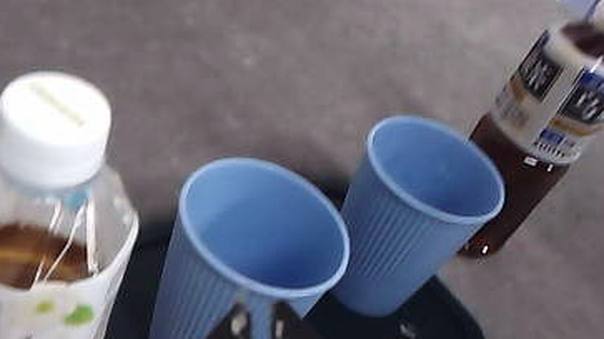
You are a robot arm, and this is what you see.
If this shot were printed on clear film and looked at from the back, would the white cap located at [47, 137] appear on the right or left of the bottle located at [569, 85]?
right
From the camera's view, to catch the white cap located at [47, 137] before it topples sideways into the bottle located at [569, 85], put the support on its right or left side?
right
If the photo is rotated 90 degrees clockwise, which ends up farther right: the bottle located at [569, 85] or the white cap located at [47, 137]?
the bottle
